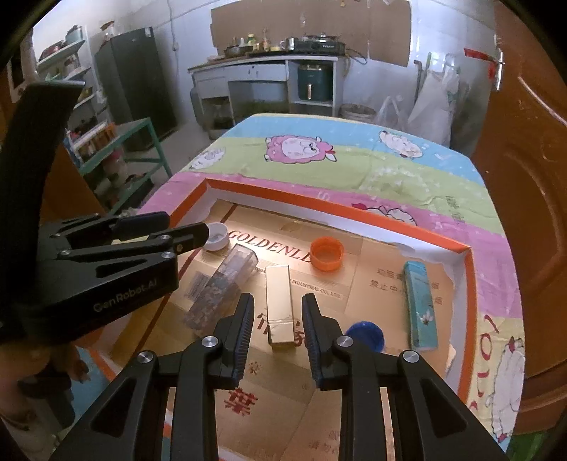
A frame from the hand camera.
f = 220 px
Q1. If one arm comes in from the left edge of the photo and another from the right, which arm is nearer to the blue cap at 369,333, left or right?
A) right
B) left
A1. A

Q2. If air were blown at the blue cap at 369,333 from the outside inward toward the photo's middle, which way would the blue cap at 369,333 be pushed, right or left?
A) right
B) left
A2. B

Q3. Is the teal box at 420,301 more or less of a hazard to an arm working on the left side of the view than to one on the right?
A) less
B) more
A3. A

